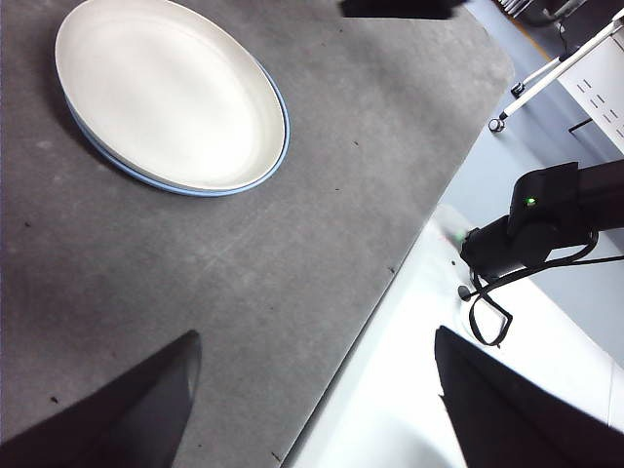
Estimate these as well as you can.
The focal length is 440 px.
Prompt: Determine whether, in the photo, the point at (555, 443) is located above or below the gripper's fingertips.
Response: The point at (555, 443) appears below the gripper's fingertips in the photo.

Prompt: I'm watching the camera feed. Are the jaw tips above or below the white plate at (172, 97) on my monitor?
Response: In the image, the jaw tips are below the white plate at (172, 97).

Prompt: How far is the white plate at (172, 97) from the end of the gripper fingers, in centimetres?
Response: I estimate 36.0 cm.

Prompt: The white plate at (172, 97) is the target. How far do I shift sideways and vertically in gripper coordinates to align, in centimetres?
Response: Shift 13.9 cm to the left and 4.5 cm up.

